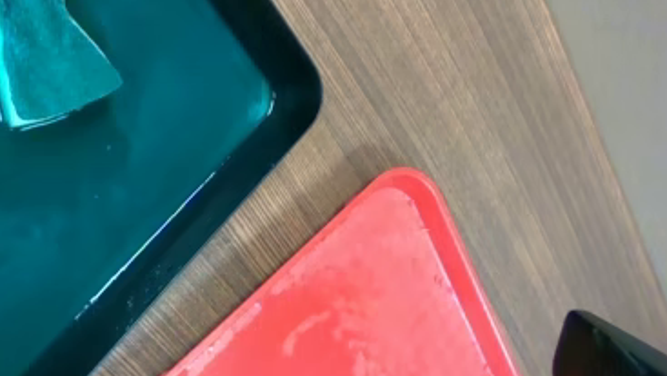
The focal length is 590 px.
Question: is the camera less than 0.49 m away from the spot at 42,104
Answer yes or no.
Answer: yes

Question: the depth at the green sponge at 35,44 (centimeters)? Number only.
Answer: 24.0

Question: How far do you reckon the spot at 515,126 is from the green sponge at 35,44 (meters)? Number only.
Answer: 0.403

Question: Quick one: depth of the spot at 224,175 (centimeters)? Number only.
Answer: 33.3

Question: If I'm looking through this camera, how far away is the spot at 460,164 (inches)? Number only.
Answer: 18.9

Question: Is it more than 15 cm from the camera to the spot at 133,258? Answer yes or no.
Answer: yes

